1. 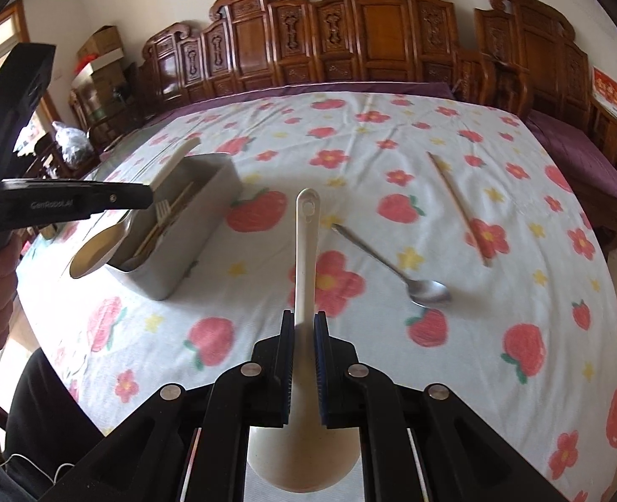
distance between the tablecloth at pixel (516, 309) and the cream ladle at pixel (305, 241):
20.2 centimeters
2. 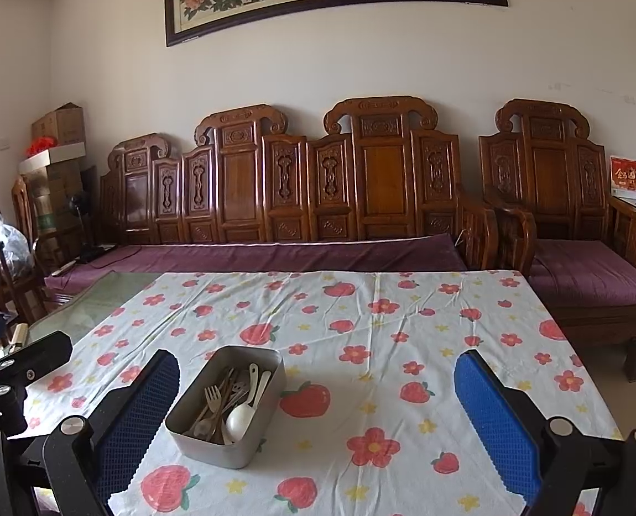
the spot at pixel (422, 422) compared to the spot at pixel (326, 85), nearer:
The spot at pixel (422, 422)
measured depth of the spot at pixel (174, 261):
149.7 centimeters
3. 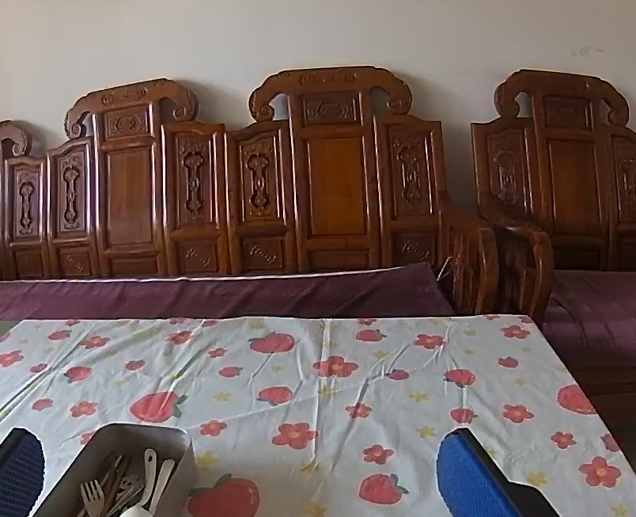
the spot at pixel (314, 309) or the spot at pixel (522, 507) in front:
The spot at pixel (522, 507)
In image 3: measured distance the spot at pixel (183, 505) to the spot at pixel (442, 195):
125.7 centimeters
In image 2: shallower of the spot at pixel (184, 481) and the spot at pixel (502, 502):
The spot at pixel (502, 502)
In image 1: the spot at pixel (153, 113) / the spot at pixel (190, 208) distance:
194.7 centimeters
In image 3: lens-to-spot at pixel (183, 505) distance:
46.1 centimeters
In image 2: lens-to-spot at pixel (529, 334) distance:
56.6 centimeters
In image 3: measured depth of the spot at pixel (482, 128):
149.0 centimeters
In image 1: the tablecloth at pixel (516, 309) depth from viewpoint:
17.5 centimeters
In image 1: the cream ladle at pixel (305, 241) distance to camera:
13.8 centimeters
